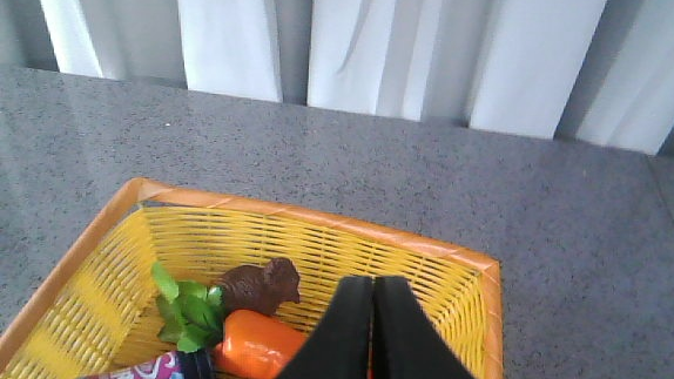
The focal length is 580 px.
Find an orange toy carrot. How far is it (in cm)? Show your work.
Location: (260, 344)
Endpoints: (248, 376), (269, 317)
Span in pixels = √((269 - 248)² + (376 - 317)²) = 63 px
Physical span ≈ 3.8 cm
Distance from the camera = focal length · physical span / span in pixels = 580 · 3.8 / 63 = 35.0 cm
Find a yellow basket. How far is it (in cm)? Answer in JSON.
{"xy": [89, 320], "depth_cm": 38.1}
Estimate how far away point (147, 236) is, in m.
0.43
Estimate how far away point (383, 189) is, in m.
0.56
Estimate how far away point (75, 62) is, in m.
0.62
